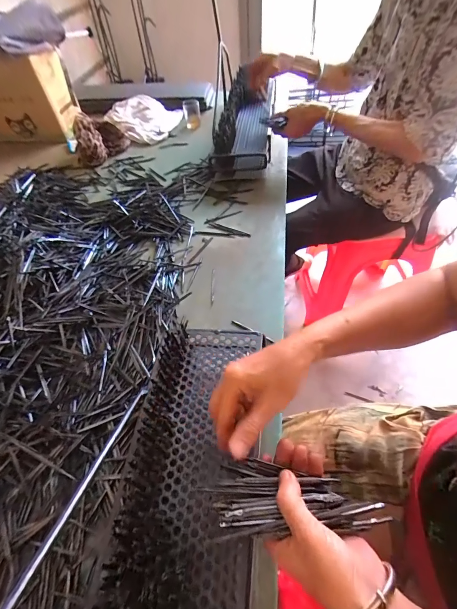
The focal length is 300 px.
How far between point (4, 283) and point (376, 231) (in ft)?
2.957

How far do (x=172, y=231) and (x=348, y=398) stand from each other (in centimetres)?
82.8

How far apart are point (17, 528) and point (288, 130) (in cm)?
100.7

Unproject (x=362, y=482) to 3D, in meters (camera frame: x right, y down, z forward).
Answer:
(0.180, 0.240, 0.410)

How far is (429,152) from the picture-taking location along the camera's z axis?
648 mm

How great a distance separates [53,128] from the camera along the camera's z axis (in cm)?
108.1

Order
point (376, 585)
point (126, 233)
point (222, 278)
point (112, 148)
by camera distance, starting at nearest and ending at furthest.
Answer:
point (376, 585) → point (222, 278) → point (126, 233) → point (112, 148)

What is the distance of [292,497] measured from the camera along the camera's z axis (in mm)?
259

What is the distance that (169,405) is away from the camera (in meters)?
0.381

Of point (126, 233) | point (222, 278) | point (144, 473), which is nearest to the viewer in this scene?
point (144, 473)

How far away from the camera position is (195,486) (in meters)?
0.320

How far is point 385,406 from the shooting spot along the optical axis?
1.613ft

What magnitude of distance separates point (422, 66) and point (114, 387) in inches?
31.93

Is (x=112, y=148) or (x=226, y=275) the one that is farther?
(x=112, y=148)

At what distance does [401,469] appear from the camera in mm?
400

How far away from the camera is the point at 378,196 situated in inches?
30.84

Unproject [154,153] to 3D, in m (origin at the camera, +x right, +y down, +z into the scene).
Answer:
(-0.243, -0.494, 0.996)

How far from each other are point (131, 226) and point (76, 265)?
155 millimetres

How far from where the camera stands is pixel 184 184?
0.851 m

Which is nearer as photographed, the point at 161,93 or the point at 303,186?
the point at 303,186

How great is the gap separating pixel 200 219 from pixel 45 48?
0.820m

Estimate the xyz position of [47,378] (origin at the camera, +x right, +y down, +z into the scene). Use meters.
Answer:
(-0.293, 0.119, 0.492)

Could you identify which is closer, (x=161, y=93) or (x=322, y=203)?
(x=322, y=203)
